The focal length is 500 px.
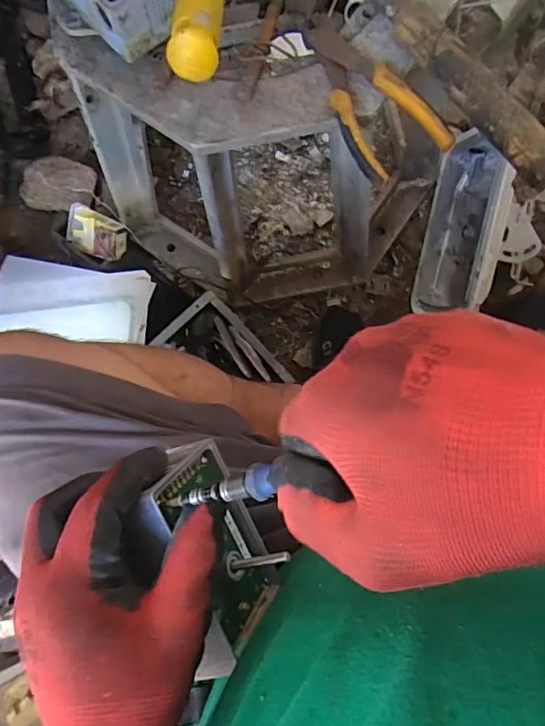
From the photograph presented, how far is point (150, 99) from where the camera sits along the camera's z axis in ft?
1.489

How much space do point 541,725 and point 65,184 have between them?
85.5 cm

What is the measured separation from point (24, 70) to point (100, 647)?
0.930 metres

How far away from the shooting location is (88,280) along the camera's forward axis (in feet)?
2.391

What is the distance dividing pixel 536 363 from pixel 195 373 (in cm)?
37.9

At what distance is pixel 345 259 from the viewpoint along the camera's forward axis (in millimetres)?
750

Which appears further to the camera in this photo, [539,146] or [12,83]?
[12,83]

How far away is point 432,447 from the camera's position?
14.9 centimetres

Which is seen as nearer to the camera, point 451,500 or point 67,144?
point 451,500

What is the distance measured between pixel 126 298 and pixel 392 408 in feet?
1.905

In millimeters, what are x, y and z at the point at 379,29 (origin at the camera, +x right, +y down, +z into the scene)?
(98, -306, 456)

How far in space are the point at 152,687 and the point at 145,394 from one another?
234mm

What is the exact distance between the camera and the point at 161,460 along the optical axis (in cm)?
27.7

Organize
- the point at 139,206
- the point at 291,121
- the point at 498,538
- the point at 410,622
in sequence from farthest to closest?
1. the point at 139,206
2. the point at 291,121
3. the point at 410,622
4. the point at 498,538

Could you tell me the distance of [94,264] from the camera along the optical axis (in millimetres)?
803

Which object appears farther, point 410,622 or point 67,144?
point 67,144

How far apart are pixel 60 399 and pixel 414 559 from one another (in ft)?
1.029

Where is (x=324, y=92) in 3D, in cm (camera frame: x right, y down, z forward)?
(4.7, -24.5, 45.2)

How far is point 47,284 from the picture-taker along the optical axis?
0.732 m

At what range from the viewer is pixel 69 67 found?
47.0 cm

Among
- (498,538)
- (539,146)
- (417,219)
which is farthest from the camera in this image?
(417,219)

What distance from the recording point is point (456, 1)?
0.453m

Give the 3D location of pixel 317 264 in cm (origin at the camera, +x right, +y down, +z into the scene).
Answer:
(7.0, -15.3, 77.3)
